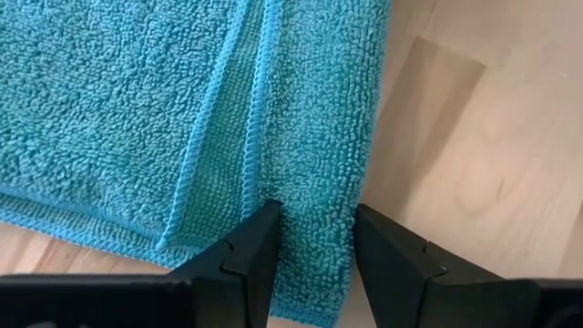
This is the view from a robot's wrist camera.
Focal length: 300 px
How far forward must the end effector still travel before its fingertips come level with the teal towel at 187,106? It's 1.9 cm.
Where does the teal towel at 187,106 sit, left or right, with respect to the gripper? My answer: left.
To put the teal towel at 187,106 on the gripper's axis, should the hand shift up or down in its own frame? It's up in the gripper's frame.
